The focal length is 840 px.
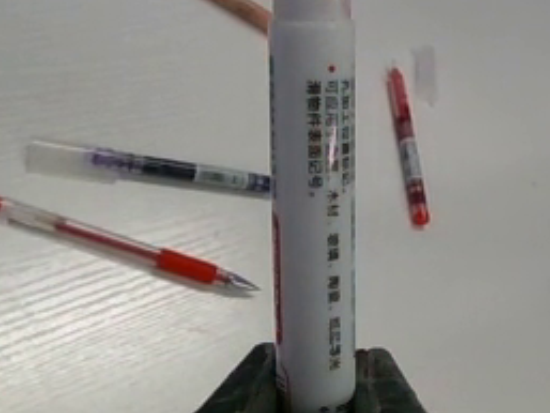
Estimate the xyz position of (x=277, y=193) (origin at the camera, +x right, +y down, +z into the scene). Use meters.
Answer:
(0.000, -0.002, 0.112)

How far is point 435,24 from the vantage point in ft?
1.999

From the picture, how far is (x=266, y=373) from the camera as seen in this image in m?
0.126

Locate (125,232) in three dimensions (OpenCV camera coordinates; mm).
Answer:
(-73, 13, 421)

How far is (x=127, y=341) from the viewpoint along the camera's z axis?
1.291ft

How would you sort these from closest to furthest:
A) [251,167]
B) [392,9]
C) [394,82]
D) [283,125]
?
[283,125] < [251,167] < [394,82] < [392,9]

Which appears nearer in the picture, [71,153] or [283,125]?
[283,125]

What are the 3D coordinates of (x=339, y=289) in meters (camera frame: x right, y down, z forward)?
(0.009, 0.011, 0.112)

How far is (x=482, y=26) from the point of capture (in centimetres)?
63.3

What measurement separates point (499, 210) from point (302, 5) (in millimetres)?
463

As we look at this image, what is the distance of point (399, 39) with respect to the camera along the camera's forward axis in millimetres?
583

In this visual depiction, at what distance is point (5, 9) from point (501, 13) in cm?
37.6

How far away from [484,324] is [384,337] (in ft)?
0.245

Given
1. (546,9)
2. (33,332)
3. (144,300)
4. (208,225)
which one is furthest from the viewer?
(546,9)

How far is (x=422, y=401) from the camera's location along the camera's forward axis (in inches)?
17.52

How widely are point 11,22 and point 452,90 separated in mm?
289

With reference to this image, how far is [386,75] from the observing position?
0.559 meters

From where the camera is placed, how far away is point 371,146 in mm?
522

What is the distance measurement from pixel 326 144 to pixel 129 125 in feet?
1.170

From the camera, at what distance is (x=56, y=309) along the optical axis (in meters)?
0.388

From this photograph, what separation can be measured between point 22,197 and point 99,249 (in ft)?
0.139

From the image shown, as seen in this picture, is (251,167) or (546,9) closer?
(251,167)

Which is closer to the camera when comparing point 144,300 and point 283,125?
point 283,125
